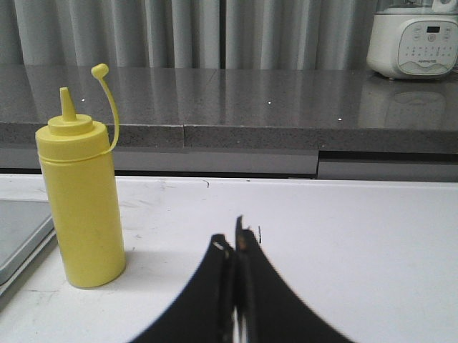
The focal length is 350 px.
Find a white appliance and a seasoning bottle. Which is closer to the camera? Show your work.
White appliance: at (415, 39), depth ≈ 82.6 cm
Seasoning bottle: at (82, 201), depth ≈ 32.6 cm
Compare the depths: 32.6 < 82.6
Answer: seasoning bottle
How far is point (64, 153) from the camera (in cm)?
30.6
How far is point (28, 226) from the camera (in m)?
0.404
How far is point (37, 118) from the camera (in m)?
0.599
